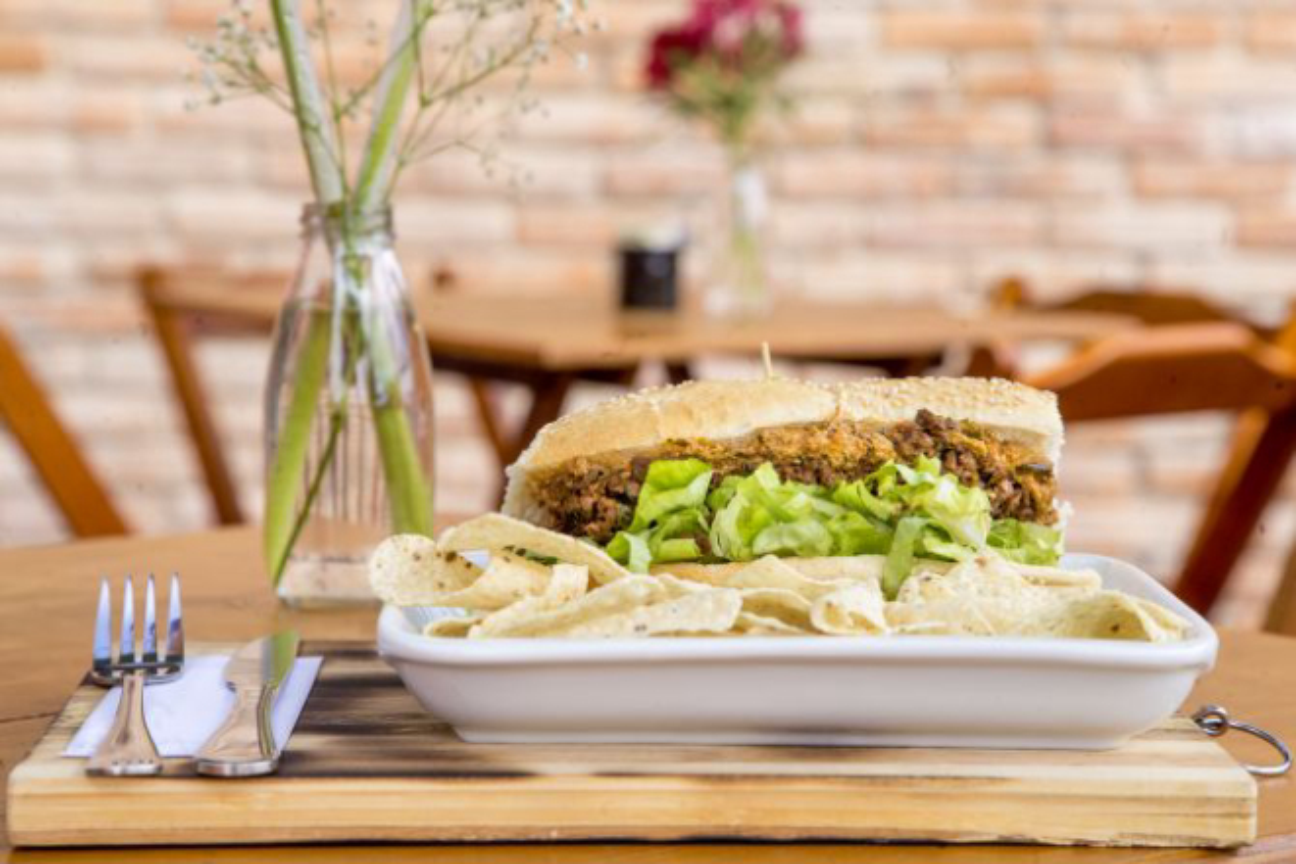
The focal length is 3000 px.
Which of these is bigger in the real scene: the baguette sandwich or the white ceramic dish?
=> The white ceramic dish.
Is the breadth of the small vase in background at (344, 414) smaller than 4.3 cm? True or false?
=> False.
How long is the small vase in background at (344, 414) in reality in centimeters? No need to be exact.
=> 14 cm.
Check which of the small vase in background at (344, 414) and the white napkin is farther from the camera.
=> The small vase in background.
